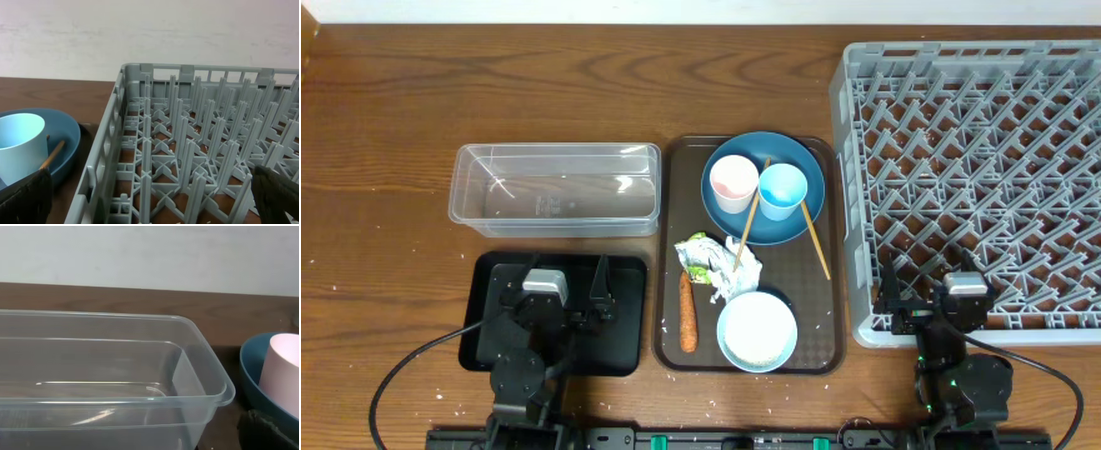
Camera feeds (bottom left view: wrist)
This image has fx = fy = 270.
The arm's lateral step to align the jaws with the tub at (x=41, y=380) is 94 millimetres left.
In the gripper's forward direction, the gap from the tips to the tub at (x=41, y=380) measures 203 millimetres.
